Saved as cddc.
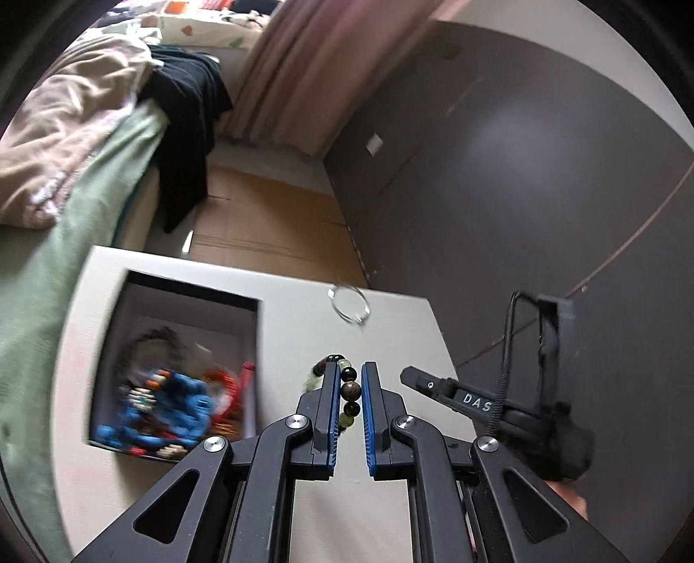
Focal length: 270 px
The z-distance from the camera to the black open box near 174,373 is 0.131 meters.
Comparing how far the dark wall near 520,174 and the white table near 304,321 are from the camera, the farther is the dark wall.
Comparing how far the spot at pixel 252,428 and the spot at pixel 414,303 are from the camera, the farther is the spot at pixel 414,303.
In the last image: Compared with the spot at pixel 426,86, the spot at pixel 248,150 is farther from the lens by 0.351 meters.
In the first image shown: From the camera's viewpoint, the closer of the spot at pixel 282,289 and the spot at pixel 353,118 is the spot at pixel 282,289.
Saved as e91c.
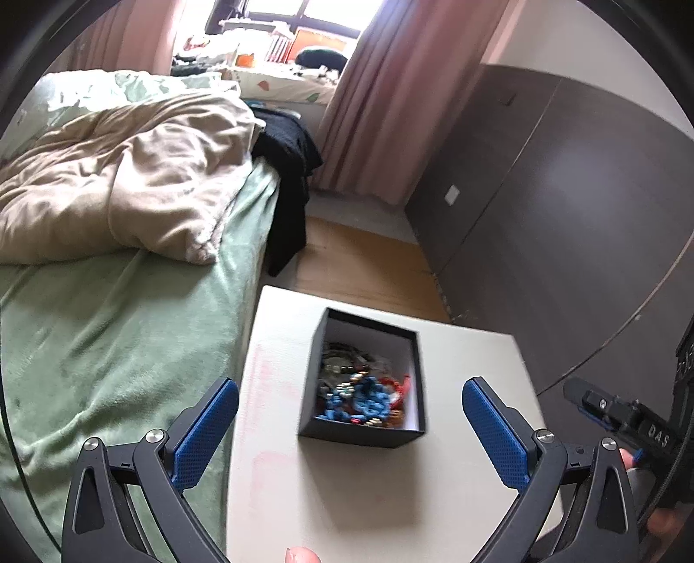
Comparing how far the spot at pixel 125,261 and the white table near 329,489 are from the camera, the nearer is the white table near 329,489.
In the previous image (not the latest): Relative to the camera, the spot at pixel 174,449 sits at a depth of 0.098 meters.
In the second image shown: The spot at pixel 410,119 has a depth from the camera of 1.180 meters.
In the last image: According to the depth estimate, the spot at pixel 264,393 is 0.235 meters from the camera.
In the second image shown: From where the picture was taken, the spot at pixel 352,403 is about 0.228 meters away.
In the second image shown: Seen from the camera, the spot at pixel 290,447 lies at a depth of 0.208 meters.
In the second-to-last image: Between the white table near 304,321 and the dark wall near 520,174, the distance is 0.687 meters.
